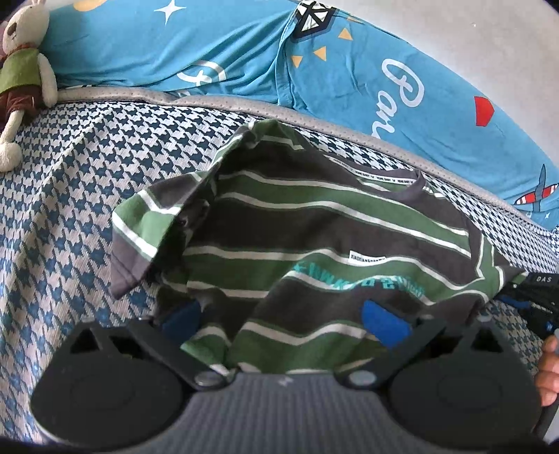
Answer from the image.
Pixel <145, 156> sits 231 mm from the camera.
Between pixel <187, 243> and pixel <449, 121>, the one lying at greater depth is pixel <449, 121>.
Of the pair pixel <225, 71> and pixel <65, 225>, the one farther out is pixel <225, 71>.
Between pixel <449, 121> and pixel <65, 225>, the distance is 522 mm.
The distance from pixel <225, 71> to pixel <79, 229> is 266 mm.
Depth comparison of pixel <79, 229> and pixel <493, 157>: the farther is pixel <493, 157>.
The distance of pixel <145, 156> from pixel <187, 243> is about 123 mm.
